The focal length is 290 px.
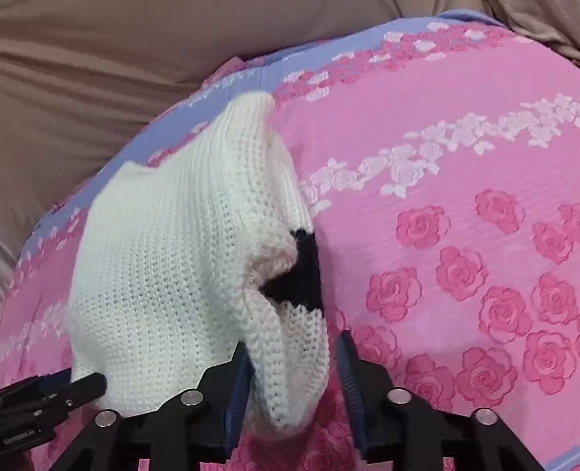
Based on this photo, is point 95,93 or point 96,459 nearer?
point 96,459

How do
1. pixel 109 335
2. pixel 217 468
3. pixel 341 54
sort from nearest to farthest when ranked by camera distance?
pixel 217 468, pixel 109 335, pixel 341 54

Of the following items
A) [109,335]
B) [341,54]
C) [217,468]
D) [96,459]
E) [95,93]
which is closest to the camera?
[96,459]

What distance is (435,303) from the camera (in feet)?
0.465

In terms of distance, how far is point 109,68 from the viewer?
54.3cm

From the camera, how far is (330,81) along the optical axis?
0.390 metres

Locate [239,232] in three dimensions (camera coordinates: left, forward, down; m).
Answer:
(0.022, 0.126, -0.002)

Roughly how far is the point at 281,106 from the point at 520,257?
364mm

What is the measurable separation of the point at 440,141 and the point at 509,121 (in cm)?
8.3

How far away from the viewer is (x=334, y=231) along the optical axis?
0.204 m

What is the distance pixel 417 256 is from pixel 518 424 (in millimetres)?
113

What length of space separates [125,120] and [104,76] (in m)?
0.157

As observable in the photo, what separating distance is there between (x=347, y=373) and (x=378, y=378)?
12 mm

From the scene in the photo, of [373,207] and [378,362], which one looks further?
[373,207]

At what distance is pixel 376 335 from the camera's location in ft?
0.473

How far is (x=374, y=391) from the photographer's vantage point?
75 mm

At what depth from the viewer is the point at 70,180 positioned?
2.511 feet

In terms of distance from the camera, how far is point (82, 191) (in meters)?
0.604

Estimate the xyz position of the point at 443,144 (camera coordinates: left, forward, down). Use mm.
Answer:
(-129, 216, -80)

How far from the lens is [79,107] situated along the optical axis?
1.973 ft

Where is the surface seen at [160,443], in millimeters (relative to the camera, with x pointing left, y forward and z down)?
(32, 52, 49)

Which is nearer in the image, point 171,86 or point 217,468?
point 217,468

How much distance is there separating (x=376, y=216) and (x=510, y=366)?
13.0 cm
